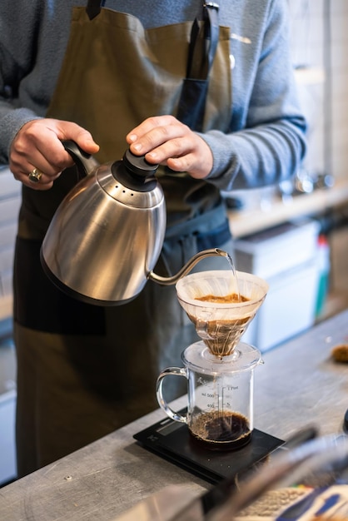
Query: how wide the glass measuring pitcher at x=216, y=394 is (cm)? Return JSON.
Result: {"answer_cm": 13.9}
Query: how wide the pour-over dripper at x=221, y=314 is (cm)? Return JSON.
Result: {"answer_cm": 10.5}
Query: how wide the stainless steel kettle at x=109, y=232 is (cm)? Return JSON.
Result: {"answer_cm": 22.5}
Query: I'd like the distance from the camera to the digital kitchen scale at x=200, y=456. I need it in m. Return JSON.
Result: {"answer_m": 1.304}
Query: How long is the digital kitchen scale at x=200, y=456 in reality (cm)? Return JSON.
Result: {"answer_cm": 18.5}
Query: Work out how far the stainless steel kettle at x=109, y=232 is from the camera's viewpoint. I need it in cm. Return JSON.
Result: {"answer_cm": 130.5}
